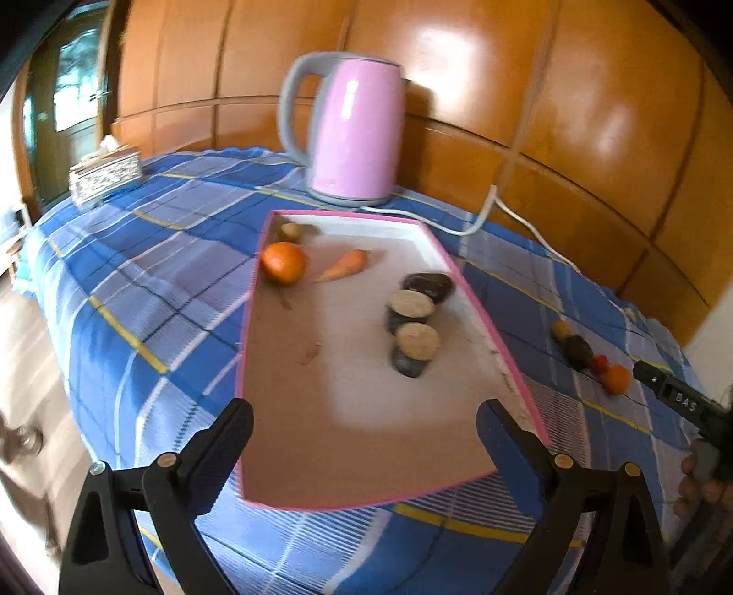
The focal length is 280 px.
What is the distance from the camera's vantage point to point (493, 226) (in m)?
0.47

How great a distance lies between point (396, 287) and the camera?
0.27 m

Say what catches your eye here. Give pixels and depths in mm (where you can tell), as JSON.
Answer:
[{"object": "tissue box", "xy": [106, 171]}, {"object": "pink kettle", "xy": [355, 132], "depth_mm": 328}, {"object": "pink-rimmed tray", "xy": [481, 316], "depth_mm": 226}, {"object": "carrot", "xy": [342, 271], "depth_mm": 263}, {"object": "small yellowish fruit", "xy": [290, 231], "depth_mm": 283}]

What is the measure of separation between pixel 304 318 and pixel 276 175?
395mm

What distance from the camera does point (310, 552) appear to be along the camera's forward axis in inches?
4.60

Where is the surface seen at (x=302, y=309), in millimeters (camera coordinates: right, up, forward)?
(-51, 8, 229)

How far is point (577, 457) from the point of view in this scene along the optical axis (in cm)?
16.8

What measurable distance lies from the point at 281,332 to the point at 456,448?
15.1 cm

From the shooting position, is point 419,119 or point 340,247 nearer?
point 340,247

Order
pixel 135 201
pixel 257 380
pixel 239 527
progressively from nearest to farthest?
1. pixel 239 527
2. pixel 257 380
3. pixel 135 201

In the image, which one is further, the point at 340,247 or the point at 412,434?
the point at 340,247

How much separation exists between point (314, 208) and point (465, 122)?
1.101 feet

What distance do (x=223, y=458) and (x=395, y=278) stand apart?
24.0 cm

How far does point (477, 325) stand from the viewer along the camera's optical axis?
0.750ft

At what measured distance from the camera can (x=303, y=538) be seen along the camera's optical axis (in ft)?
0.40

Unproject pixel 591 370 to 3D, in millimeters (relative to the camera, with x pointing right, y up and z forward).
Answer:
(280, -64, 259)

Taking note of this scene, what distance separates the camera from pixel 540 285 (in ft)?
1.21

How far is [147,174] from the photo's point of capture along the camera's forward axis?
466mm
